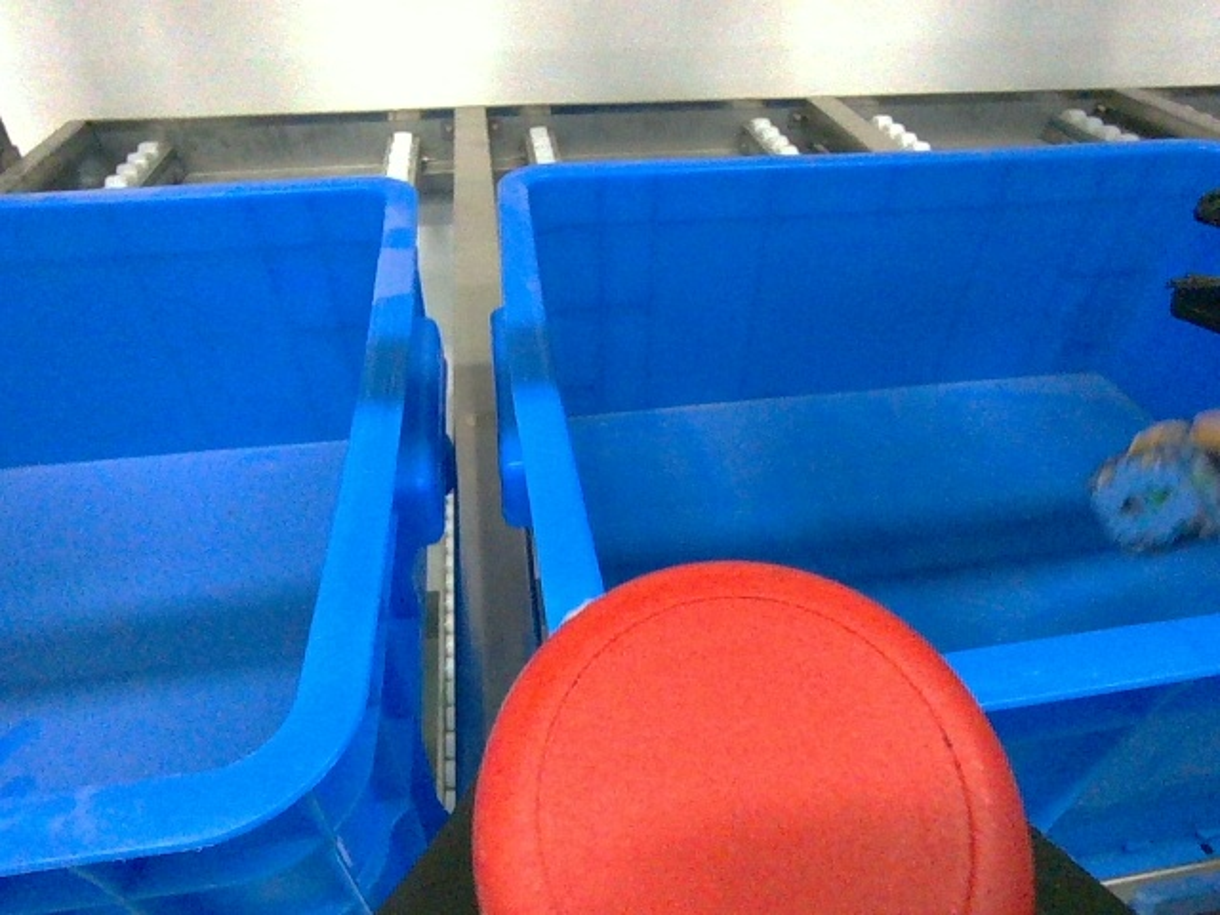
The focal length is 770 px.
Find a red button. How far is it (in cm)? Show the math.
Position in the image: (753, 753)
Edge pixels: (490, 738), (997, 738)
Size in the image = 997 - 490 = 507 px
Actual size ~ 4.8 cm
Distance = focal length * actual size / size in the image = 770 * 4.8 / 507 = 7.3 cm
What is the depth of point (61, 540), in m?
0.409
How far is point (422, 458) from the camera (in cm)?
25.0
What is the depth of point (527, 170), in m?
0.389
